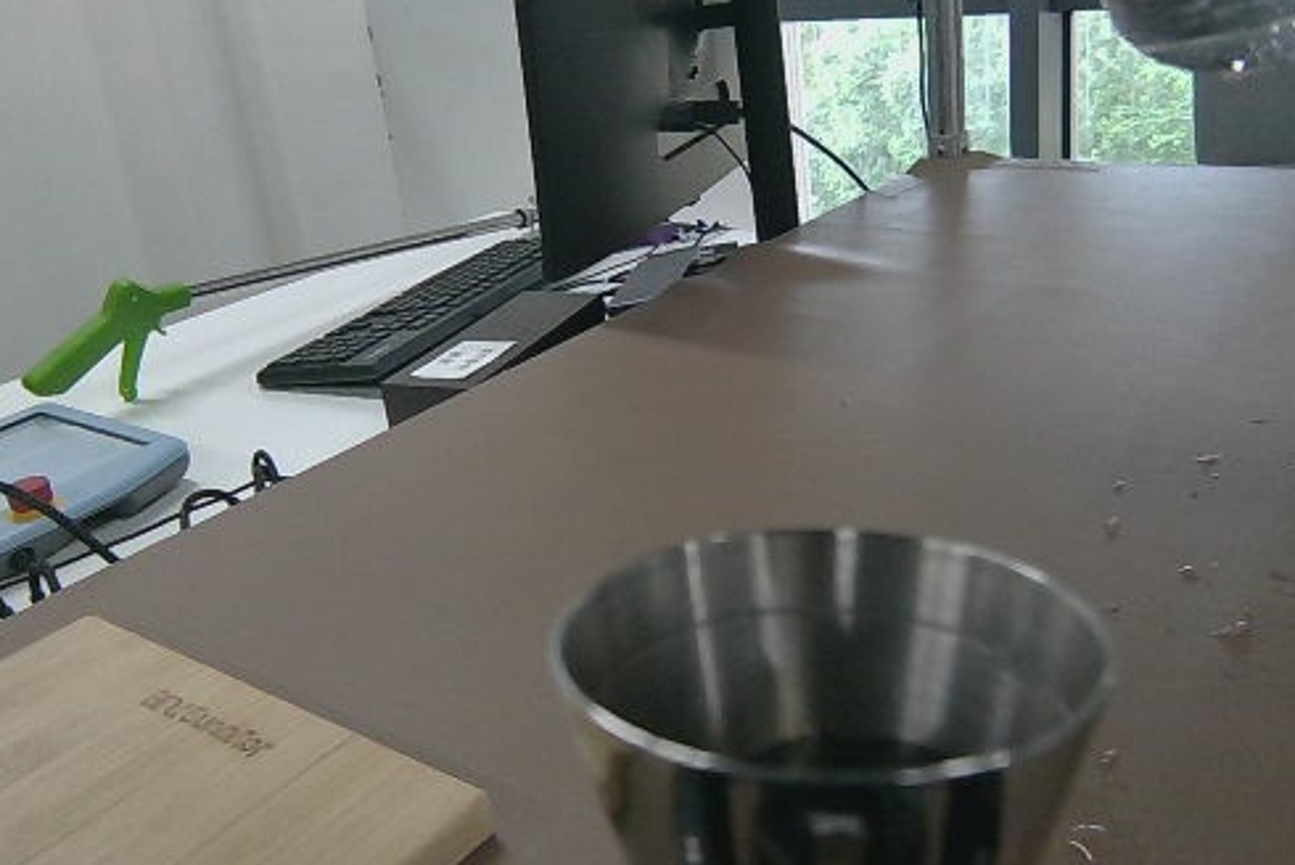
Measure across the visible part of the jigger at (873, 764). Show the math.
Physical span ≈ 4.1 cm
Edges: (593, 764), (1079, 764)
Apparent span = 1079 - 593 = 486 px
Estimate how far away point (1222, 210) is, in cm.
103.2
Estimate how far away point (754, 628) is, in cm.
12.5
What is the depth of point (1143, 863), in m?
0.36
